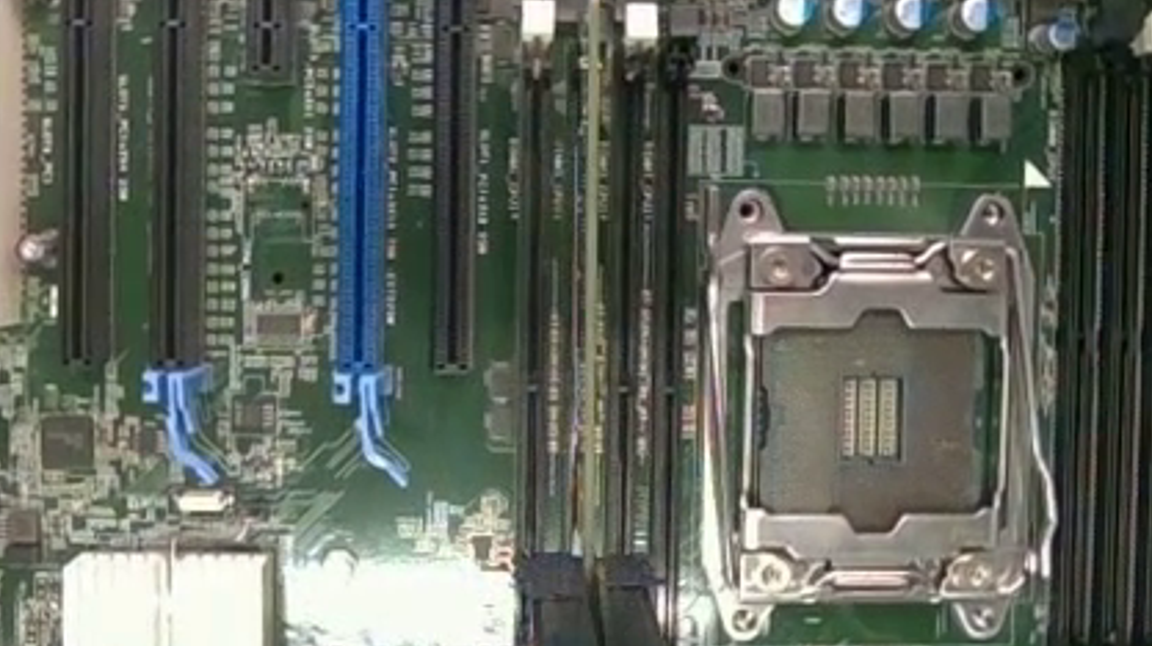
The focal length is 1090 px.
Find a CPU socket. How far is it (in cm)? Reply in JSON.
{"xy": [866, 421], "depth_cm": 25.0}
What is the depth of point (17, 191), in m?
0.243
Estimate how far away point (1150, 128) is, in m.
0.249
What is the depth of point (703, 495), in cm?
25.1
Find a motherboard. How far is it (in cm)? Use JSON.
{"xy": [393, 205], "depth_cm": 24.8}
